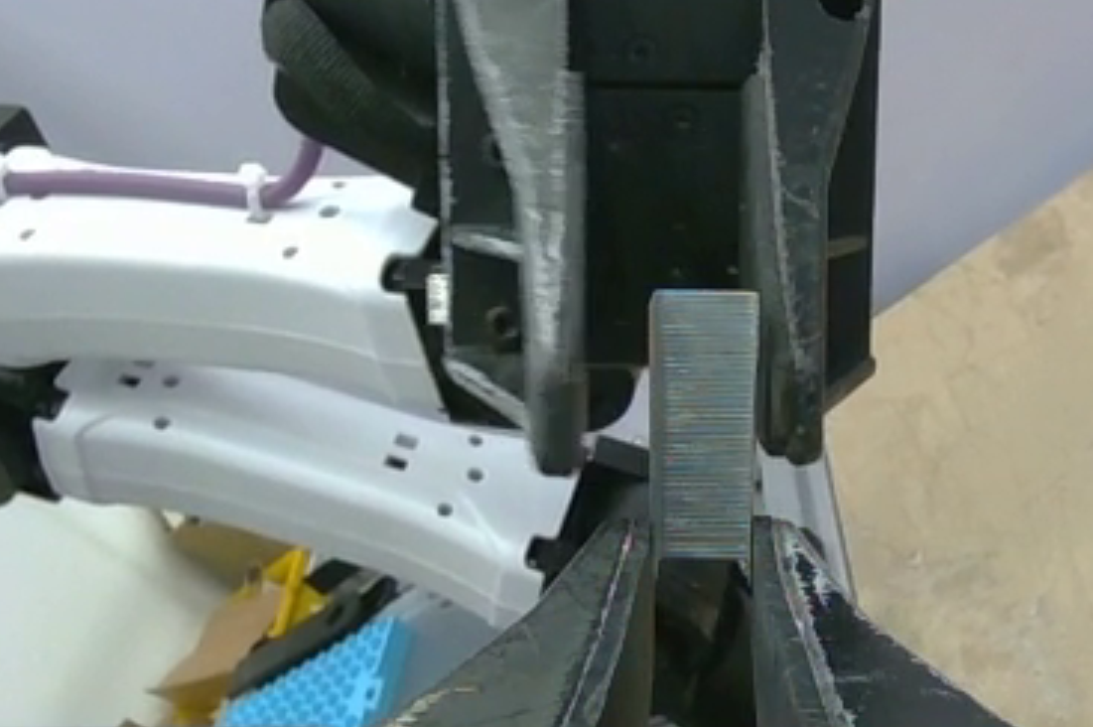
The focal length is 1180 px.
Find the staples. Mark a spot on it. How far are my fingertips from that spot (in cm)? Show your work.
Where the fingertips would meet: pixel (703, 544), depth ≈ 14.9 cm
Staples: pixel (704, 415), depth ≈ 13.9 cm
Ahead = object depth - fingertip depth = 13.9 - 14.9 = -1.0 cm
Right of the fingertips ≈ 0.0 cm
Down from the fingertips ≈ -1.6 cm
Distance = √(ahead² + right² + down²) = √((-1.0)² + 0.0² + (-1.6)²) = 1.9 cm
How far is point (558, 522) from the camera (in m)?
0.43
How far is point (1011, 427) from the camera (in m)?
0.55
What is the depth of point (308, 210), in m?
0.36
